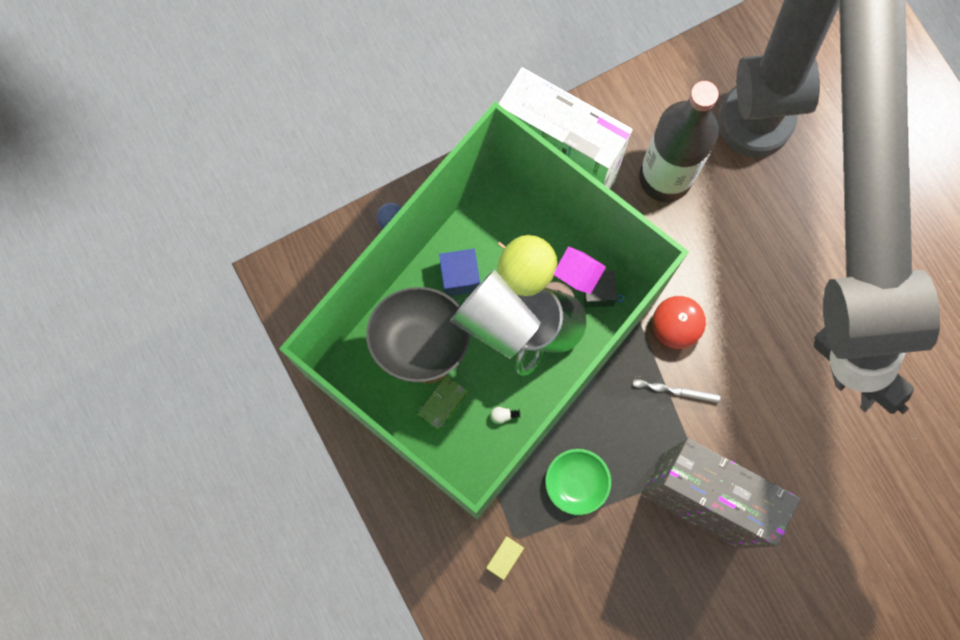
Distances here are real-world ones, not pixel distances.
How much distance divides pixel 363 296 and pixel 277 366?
0.825 metres

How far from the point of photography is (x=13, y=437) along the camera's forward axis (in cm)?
230.0

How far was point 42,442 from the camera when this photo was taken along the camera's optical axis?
90.45 inches

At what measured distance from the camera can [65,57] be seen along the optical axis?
2456 mm

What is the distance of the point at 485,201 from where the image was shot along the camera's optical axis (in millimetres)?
1661

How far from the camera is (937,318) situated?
113.6 cm

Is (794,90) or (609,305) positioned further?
(609,305)

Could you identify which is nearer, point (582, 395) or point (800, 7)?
point (800, 7)

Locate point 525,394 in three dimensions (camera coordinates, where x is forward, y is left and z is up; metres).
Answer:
(1.607, -0.061, -0.101)

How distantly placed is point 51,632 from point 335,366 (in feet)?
3.297

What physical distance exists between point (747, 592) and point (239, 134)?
55.51 inches

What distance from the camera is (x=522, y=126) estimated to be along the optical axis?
145.4 cm

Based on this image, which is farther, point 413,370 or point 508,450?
point 508,450

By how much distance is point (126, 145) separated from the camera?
241.8 centimetres

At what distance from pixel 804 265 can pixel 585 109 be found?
405 mm

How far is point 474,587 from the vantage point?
155.9cm

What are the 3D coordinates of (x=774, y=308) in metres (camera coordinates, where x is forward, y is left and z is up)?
(1.632, -0.404, 0.016)
